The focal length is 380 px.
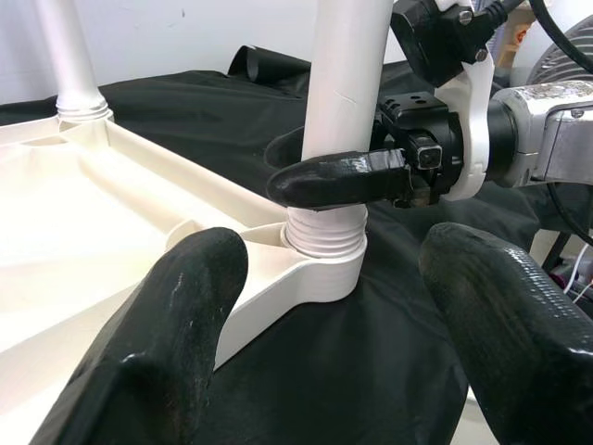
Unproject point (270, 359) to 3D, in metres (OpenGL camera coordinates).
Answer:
(-0.016, -0.066, -0.182)

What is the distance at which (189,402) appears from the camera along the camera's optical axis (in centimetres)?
6.3

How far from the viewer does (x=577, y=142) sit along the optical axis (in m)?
0.188

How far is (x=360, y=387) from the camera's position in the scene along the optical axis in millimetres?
171

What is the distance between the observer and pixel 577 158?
0.627 feet

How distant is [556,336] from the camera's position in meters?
0.057

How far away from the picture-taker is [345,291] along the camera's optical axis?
21.6 cm

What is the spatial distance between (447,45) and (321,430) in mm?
176

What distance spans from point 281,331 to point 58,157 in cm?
25.9

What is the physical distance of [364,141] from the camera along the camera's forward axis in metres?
0.189

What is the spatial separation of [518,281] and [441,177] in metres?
0.133

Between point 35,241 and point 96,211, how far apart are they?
4.3 centimetres

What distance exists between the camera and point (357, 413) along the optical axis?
16.0 centimetres

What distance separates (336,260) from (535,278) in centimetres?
14.1

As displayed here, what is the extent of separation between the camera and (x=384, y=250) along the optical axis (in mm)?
253

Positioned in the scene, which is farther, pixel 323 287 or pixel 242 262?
pixel 323 287

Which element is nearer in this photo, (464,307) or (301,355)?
(464,307)

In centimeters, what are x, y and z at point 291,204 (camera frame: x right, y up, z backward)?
(-0.6, 0.9, -18.4)

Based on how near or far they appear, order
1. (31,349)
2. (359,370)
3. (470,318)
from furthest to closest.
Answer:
(359,370) > (31,349) > (470,318)

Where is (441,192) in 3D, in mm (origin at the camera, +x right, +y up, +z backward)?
(73, 16, -200)

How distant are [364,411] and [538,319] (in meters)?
0.121

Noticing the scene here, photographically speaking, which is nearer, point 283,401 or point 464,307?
point 464,307

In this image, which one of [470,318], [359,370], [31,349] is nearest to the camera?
[470,318]
